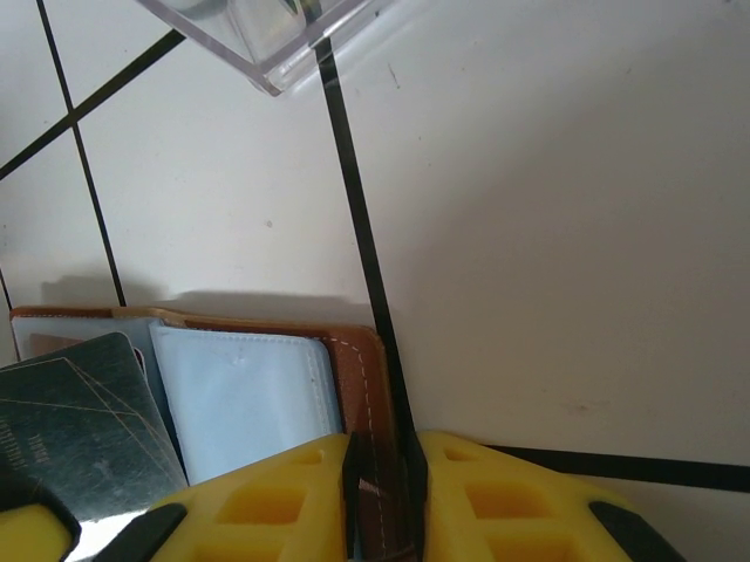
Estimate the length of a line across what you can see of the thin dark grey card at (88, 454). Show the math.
Physical size ≈ 5.1 cm
Opposite edges: (54, 352), (109, 516)
Size in pixels = √((109 - 54)² + (516 - 352)²) = 173 px
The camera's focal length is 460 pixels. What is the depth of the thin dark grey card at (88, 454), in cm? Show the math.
Depth = focal length × physical size / size in pixels = 460 × 5.1 / 173 = 13.6 cm
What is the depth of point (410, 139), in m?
0.080
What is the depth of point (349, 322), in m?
0.096
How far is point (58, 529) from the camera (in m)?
0.128
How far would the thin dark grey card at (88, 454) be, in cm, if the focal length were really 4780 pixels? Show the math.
Depth = focal length × physical size / size in pixels = 4780 × 5.1 / 173 = 140.9 cm
